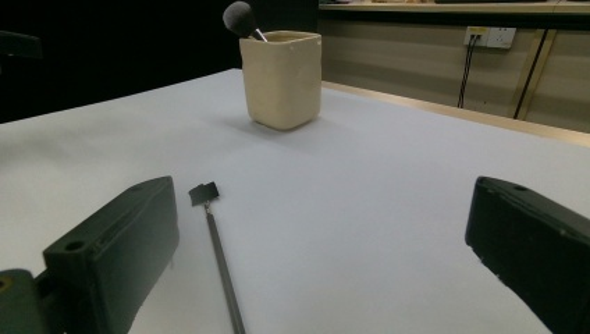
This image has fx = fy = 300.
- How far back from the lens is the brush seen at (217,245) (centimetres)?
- Roughly 21.7 centimetres from the viewpoint.
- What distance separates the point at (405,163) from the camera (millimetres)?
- Depth: 308 millimetres.
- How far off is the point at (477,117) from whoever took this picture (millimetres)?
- About 454 millimetres.
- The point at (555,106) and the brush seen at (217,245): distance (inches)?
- Looks like 58.4 inches.
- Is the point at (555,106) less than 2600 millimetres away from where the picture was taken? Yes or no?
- Yes.
